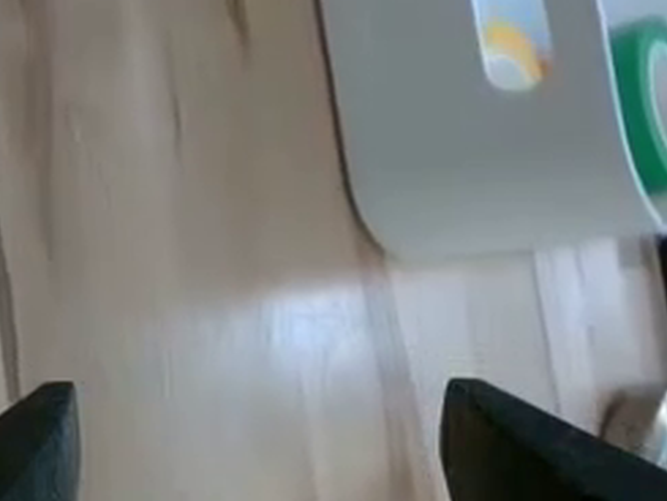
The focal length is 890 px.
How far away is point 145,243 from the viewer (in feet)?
0.67

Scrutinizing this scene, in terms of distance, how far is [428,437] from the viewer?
279 mm

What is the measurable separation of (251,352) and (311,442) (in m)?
0.03

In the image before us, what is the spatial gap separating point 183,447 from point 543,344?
18.5cm

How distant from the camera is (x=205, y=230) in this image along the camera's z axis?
0.22 m

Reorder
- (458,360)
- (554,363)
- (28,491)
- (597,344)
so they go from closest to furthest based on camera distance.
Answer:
(28,491), (458,360), (554,363), (597,344)

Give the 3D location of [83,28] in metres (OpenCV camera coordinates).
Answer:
(-0.058, -0.051, 0.199)

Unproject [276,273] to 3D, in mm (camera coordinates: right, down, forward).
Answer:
(-16, 6, 236)

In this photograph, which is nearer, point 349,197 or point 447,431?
point 447,431

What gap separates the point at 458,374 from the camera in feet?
0.98

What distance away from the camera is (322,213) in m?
0.26

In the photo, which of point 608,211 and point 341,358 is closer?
point 608,211

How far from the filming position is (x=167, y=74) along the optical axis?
217 mm

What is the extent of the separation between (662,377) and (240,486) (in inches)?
11.15

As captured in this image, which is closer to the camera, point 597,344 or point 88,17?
point 88,17

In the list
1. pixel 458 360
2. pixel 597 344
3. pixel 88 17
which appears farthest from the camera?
pixel 597 344

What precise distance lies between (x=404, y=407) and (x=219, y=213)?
0.294ft

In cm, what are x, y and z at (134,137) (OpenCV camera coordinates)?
(-4.7, -2.7, 20.5)

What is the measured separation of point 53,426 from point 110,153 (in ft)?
0.40

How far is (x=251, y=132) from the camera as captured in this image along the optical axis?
0.24m

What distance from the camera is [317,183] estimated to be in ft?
0.84

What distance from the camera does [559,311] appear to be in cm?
36.3

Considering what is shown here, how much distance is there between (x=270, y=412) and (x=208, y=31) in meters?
0.10
